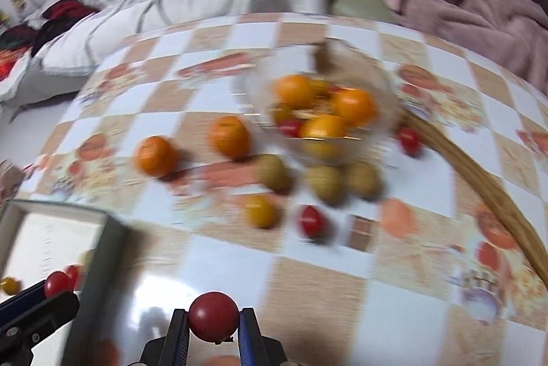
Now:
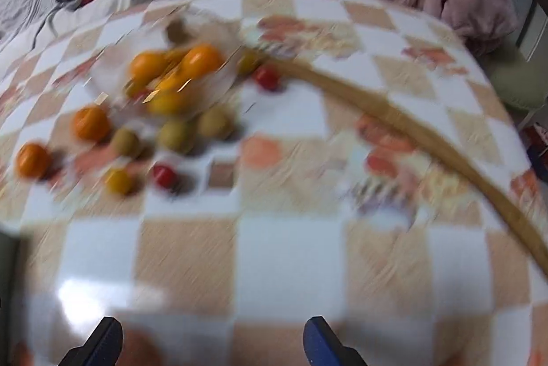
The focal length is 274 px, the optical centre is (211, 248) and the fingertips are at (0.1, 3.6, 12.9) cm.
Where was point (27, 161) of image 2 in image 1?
[153, 156]
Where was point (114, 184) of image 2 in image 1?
[255, 213]
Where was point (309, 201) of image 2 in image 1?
[427, 279]
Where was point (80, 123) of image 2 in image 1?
[220, 134]
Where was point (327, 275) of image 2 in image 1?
[425, 351]
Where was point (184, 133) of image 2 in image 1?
[334, 183]
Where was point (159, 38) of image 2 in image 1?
[303, 61]
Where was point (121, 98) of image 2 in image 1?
[264, 117]
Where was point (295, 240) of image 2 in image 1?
[409, 314]
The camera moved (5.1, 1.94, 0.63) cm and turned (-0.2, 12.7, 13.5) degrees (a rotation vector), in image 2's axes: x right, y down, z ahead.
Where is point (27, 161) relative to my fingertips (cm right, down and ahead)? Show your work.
Match in image 1: (153, 156)
Lens distortion: too large to triangulate
Depth by eye: about 19.3 cm
Right of the camera: about -16.3 cm
Down from the camera: about -7.8 cm
Offset = (right, down, depth) - fingertips = (-16.3, -7.8, 19.3) - (0.1, 3.6, 12.9) = (-16.4, -11.4, 6.4) cm
Is that point where the fingertips would close? no
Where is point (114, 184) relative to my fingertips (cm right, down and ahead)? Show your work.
Match in image 1: (255, 213)
Lens distortion: too large to triangulate
Depth by eye: about 17.8 cm
Right of the camera: about -6.8 cm
Down from the camera: about -4.5 cm
Offset = (right, down, depth) - fingertips = (-6.8, -4.5, 17.8) - (0.1, 3.6, 12.9) = (-6.9, -8.1, 4.9) cm
Is that point where the fingertips would close? no
